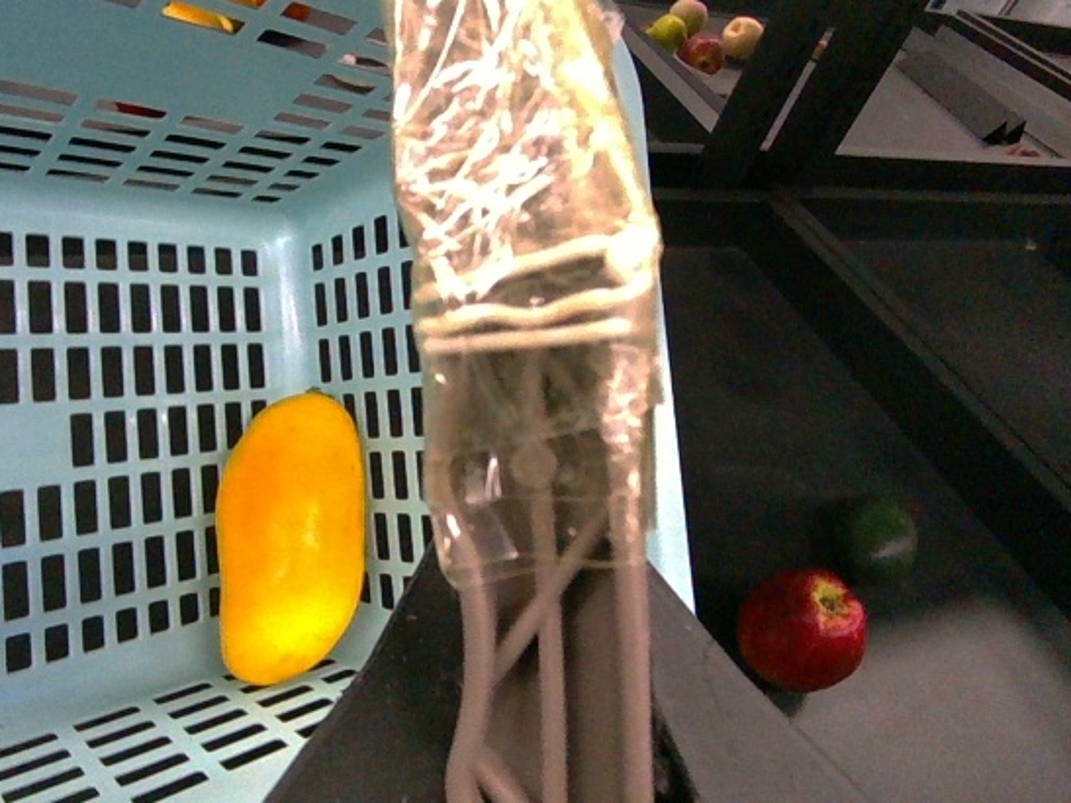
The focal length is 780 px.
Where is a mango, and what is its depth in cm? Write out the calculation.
Pixel: (290, 539)
Edge pixels: (290, 396), (290, 678)
Apparent span = 678 - 396 = 282 px
Physical span: about 11.2 cm
Distance from the camera = focal length * physical span / apparent span = 780 * 11.2 / 282 = 31.0 cm
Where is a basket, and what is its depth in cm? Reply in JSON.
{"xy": [14, 353], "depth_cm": 30.2}
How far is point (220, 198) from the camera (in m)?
0.349
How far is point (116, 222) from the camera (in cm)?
33.4
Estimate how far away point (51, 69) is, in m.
0.223
